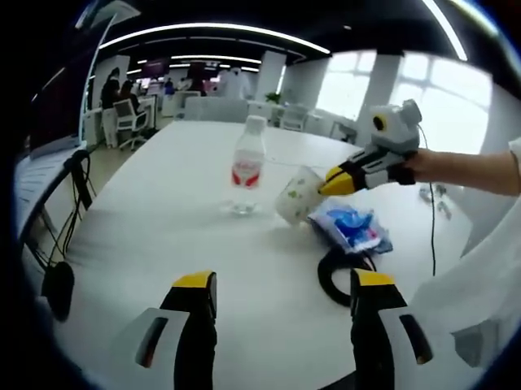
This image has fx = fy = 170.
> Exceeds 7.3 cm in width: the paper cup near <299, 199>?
no
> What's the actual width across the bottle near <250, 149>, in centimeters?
4.9 cm wide.
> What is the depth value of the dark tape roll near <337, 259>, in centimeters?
Its depth is about 27.0 cm.
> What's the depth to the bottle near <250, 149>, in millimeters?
About 257 mm.
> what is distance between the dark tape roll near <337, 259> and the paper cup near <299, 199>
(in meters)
My estimate is 0.125 m.
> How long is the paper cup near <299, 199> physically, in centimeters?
Roughly 8.3 cm.
